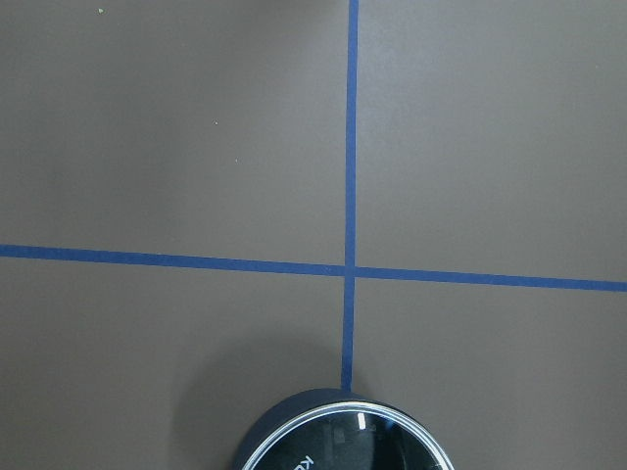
Operator: What depth would a depth sensor at the camera report for pixel (238, 257) (centimetres)? Just the number.
Robot: 41.0
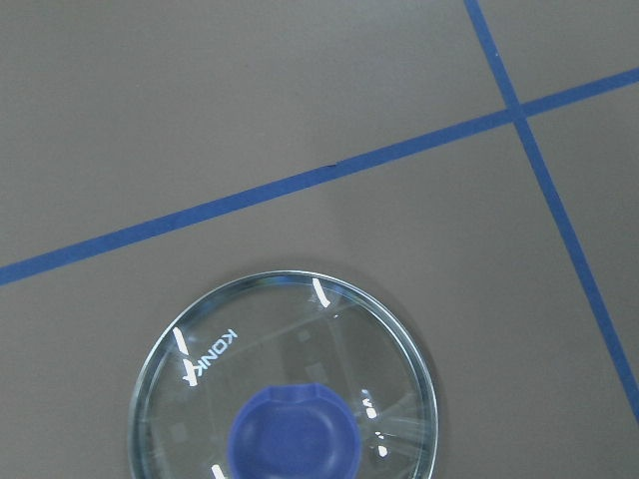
Operator: What depth would a depth sensor at the camera report for pixel (344, 19) (centimetres)? Just the number.
Robot: 31.3
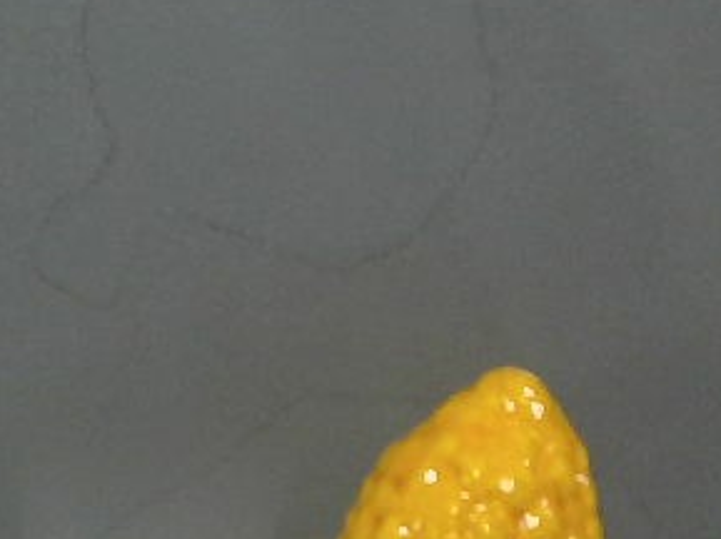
Operator: What depth would a depth sensor at the camera report for pixel (120, 400) (centimetres)? Just the number.
Robot: 18.6
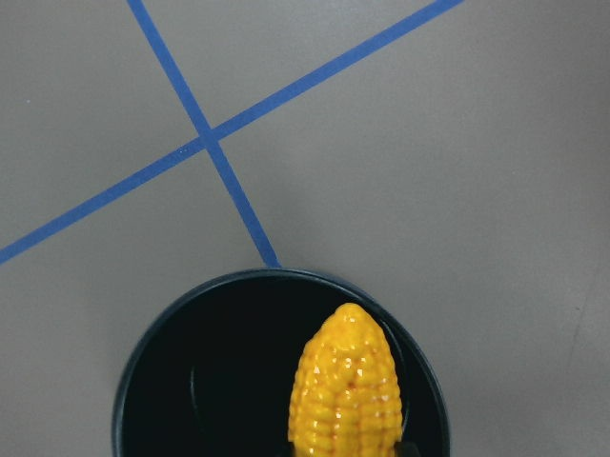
Operator: What depth would a depth sensor at the camera report for pixel (465, 268) (centimetres)? Just the number.
Robot: 29.6
